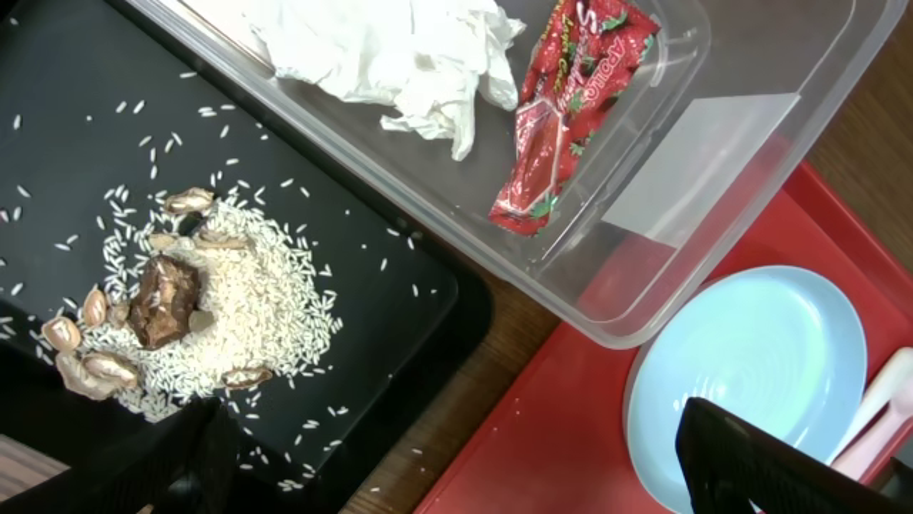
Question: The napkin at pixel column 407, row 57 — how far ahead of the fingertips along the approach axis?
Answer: Roughly 5.9 in ahead of the tips.

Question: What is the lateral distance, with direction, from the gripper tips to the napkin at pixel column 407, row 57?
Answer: That's 0.8 in left.

